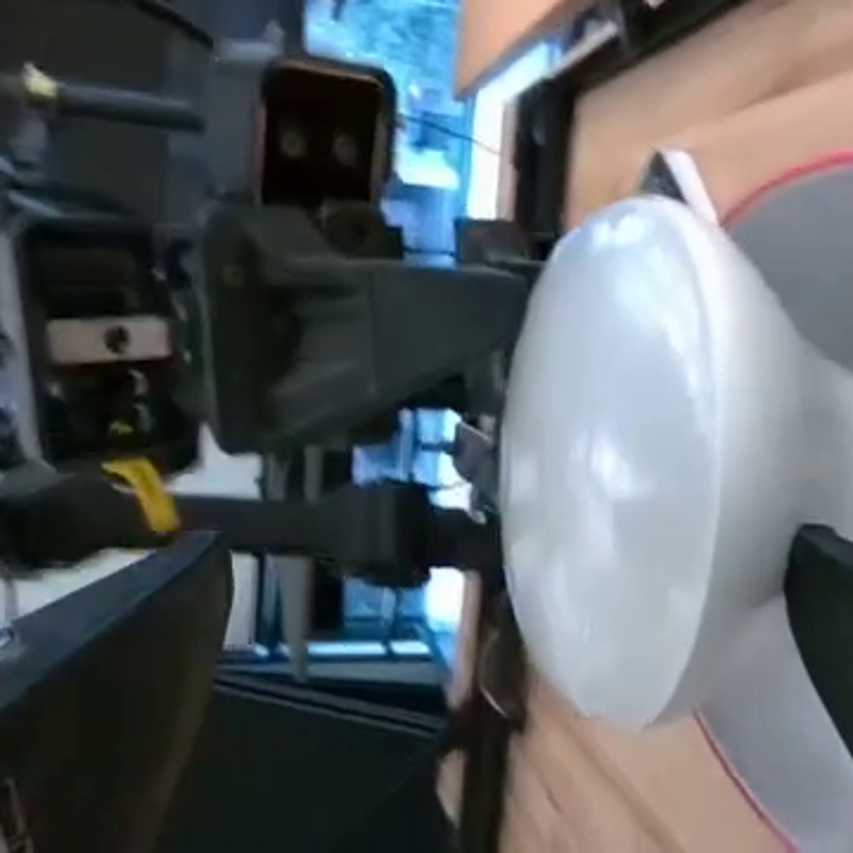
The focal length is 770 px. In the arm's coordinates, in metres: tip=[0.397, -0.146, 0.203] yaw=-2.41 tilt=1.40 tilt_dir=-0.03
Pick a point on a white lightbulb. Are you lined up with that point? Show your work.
White lightbulb: at (636, 451)
Spot straight below the gripper: (609, 565)
Offset right in the picture ≈ 0.011 m
Offset up in the picture ≈ 0.015 m
Picture right, in the arm's axes = (cos(yaw), sin(yaw)) = (cos(-2.41), sin(-2.41)) = (-0.744, -0.668)
Picture up, in the arm's axes = (-sin(yaw), cos(yaw)) = (0.668, -0.744)
Move = offset right × picture right + offset up × picture up = 0.011 × (-0.744, -0.668) + 0.015 × (0.668, -0.744) = (0.002, -0.019) m
Goal = tip + move = (0.397, -0.146) + (0.002, -0.019) = (0.399, -0.165) m
Distance to move = √(0.002² + (-0.019)²) = 0.019 m
Lined up (within 0.02 m)? 0.019 < 0.02, so yes
